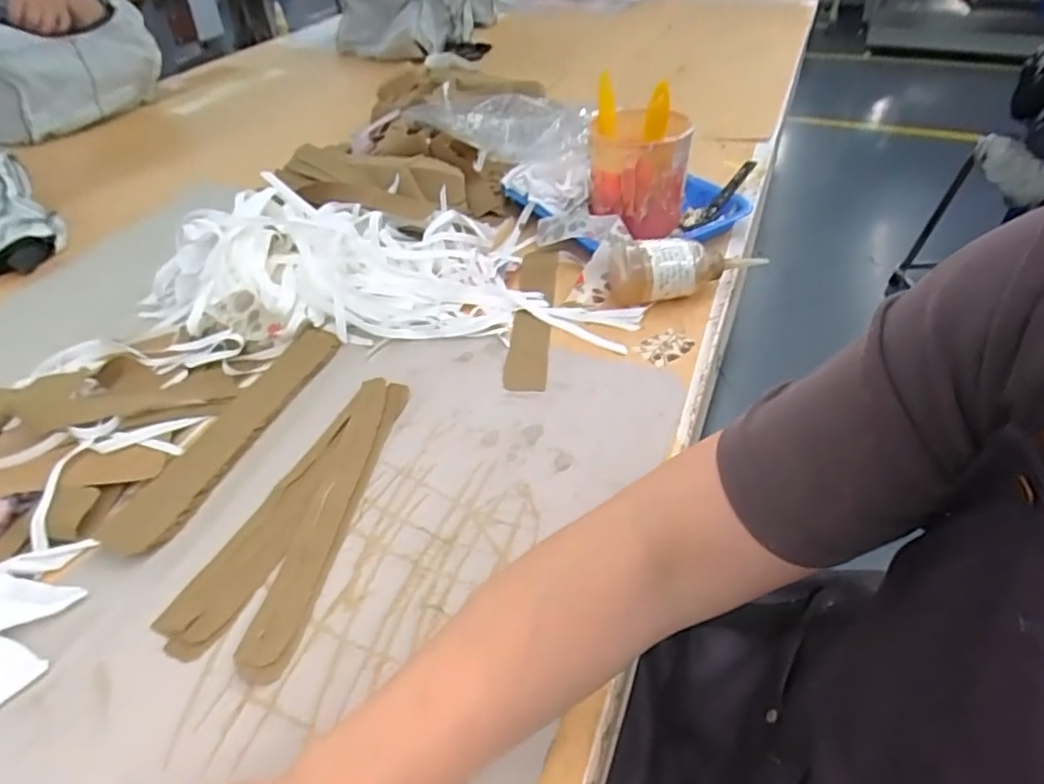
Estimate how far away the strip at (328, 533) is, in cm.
47.5
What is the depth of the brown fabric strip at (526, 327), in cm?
65.9
